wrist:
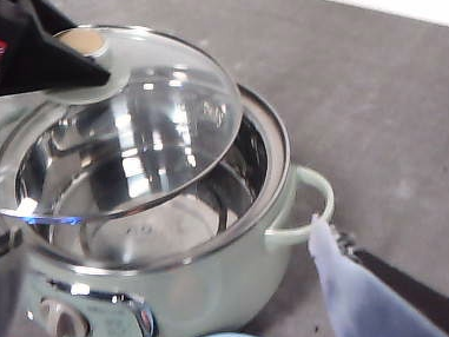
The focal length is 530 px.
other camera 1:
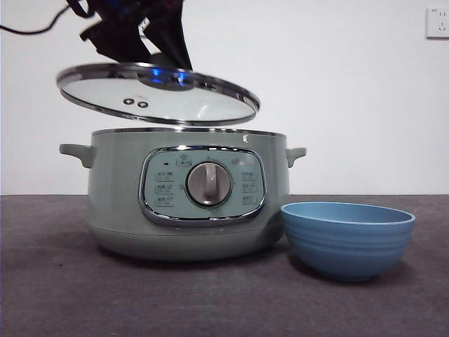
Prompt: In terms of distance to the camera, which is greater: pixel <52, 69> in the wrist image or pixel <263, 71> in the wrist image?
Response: Pixel <263, 71> in the wrist image

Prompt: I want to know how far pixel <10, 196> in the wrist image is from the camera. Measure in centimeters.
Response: 39.5 centimeters

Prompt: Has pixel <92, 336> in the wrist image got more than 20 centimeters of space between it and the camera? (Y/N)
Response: Y

